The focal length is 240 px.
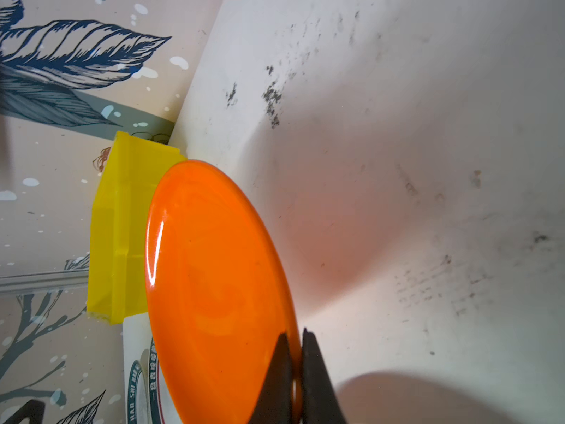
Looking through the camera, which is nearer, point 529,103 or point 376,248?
point 529,103

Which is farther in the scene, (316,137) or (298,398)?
(316,137)

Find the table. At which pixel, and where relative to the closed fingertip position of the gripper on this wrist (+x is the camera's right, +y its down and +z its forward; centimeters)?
(473, 184), offset (9.0, -6.2, 1.7)

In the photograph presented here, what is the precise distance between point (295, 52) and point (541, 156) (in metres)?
0.20

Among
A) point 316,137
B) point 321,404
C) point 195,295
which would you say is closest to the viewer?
point 321,404

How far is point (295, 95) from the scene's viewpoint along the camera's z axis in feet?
0.71

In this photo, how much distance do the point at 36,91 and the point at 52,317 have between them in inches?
25.41

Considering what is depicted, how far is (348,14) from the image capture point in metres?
0.17

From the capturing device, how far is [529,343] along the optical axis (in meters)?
0.10

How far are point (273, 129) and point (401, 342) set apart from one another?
0.20 metres

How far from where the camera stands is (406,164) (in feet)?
0.45

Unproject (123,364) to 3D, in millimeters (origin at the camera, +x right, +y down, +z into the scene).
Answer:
(-486, 438, 770)

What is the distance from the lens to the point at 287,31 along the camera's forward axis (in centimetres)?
22.8

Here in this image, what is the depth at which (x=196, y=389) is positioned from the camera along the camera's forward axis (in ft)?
0.51

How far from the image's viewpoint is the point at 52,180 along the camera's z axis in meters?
0.53

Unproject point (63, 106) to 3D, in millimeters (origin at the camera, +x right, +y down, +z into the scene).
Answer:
(-365, -165, 419)

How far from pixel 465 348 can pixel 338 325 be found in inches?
3.02

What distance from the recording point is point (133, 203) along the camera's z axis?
0.33m
